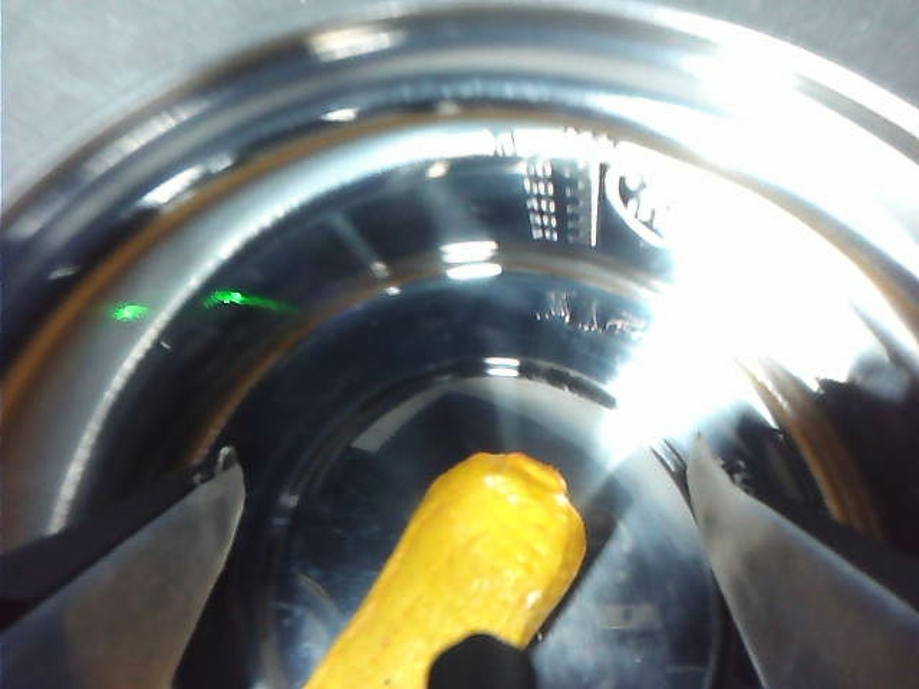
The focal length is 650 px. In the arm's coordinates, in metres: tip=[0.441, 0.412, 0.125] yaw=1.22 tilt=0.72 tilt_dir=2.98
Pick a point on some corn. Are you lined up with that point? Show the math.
Corn: pixel (474, 567)
Going straight down, the gripper lands at: (477, 474)
Error right in the image ≈ 0.000 m
Error up in the image ≈ -0.019 m
Image right, in the arm's axes = (cos(yaw), sin(yaw)) = (cos(1.22), sin(1.22)) = (0.344, 0.939)
Image up, in the arm's axes = (-sin(yaw), cos(yaw)) = (-0.939, 0.344)
Move = error right · image right + error up · image up = 0.000 · (0.344, 0.939) + (-0.019) · (-0.939, 0.344) = (0.018, -0.007) m
New position = tip + move = (0.441, 0.412) + (0.018, -0.007) = (0.459, 0.405) m
Distance to move = √(0.018² + (-0.007)²) = 0.019 m
Lined up (within 0.02 m)? 0.019 < 0.02, so yes
